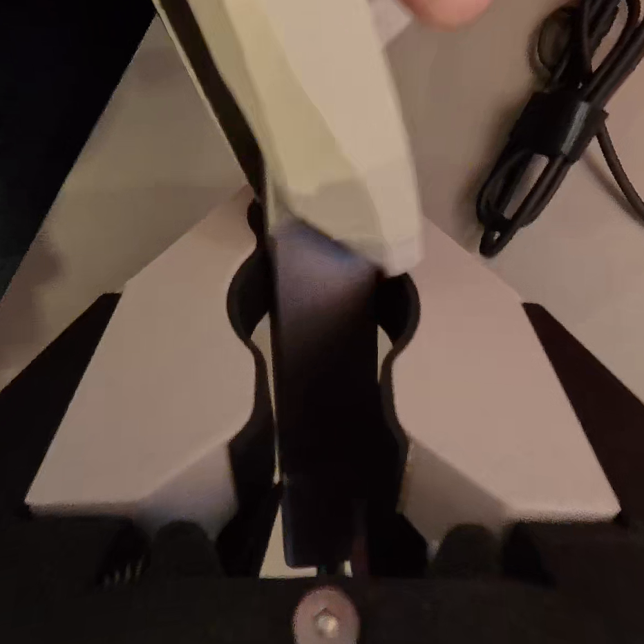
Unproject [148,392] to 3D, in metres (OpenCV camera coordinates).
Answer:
(-0.024, 0.009, 0.079)

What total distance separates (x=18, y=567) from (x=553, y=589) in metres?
0.054

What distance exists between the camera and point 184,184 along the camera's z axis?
9.81 inches

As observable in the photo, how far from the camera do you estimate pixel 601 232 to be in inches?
9.37

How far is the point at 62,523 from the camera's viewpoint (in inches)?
2.58

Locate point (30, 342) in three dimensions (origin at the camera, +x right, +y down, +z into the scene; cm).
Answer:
(-13.9, 0.7, 27.0)

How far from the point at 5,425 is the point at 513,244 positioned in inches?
8.45

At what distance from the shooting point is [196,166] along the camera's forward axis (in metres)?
0.247

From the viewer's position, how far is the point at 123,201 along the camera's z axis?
0.830 ft

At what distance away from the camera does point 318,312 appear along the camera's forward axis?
106 millimetres

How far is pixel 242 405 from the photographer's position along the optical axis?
0.077 m

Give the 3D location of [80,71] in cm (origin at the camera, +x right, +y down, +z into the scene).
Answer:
(-13.8, -14.5, 30.1)

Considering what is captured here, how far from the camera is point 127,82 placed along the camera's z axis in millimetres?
242

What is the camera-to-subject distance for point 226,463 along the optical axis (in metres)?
0.072
